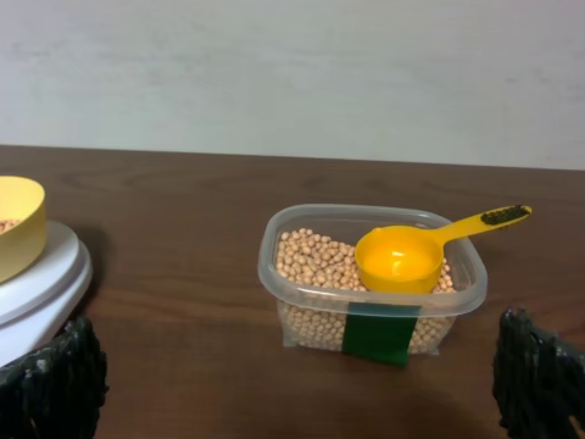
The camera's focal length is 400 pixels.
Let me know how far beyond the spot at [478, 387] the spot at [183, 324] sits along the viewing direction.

Around 4.5 centimetres.

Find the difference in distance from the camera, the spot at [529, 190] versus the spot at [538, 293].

Around 18.1 centimetres.

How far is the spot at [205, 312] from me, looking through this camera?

Around 33.7 centimetres.

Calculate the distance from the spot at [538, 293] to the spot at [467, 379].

Around 13.3 centimetres.

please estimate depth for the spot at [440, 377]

Around 28.6 centimetres.

